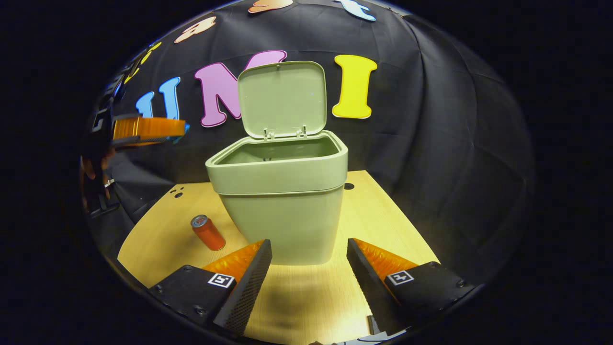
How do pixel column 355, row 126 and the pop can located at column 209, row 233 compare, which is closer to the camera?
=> The pop can located at column 209, row 233
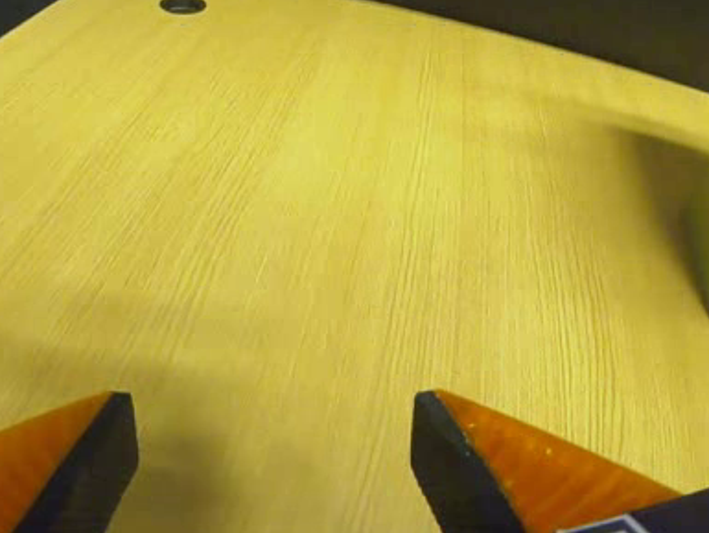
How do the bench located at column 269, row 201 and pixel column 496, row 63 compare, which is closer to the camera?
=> The bench located at column 269, row 201
